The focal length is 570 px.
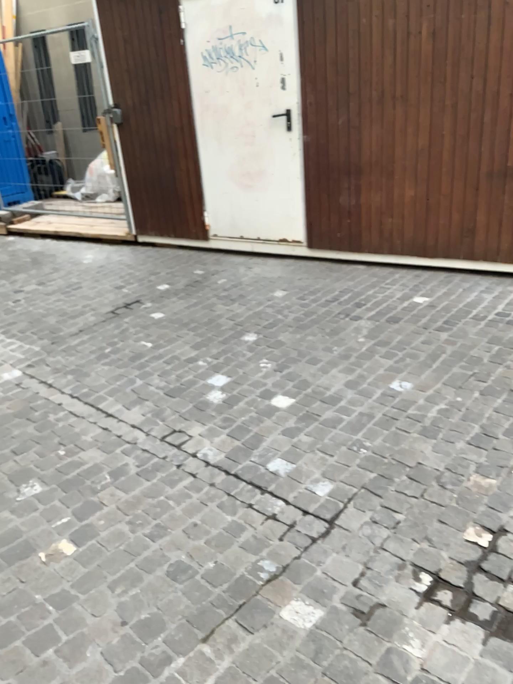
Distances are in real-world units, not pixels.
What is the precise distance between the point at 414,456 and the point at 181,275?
9.86 ft

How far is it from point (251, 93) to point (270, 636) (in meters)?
4.11

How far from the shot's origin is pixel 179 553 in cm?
201

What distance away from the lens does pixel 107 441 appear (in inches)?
107

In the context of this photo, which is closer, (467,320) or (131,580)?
(131,580)

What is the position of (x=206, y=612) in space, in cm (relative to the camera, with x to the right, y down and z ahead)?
(-15, 86, 177)

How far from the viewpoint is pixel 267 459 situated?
251 centimetres

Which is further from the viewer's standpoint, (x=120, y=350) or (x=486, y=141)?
(x=486, y=141)

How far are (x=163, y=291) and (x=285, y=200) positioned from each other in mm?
1319

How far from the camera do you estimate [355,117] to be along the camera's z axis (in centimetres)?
431

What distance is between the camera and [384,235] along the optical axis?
4.59 metres

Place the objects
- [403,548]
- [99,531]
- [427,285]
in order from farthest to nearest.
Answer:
[427,285] → [99,531] → [403,548]

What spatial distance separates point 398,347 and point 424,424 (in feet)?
2.69

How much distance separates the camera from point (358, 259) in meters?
4.83

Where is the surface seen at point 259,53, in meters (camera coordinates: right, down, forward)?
(0.03, -2.20, 4.48)

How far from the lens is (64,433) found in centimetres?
281

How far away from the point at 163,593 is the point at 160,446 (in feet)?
2.90

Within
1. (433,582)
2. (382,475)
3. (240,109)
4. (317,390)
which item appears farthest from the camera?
(240,109)

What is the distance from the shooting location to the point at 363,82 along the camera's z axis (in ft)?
13.7

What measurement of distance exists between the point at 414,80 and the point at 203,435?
9.65ft

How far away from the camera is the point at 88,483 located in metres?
2.42

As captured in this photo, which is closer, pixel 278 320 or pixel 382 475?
pixel 382 475

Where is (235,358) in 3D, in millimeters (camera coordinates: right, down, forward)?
(-122, 142, 3438)
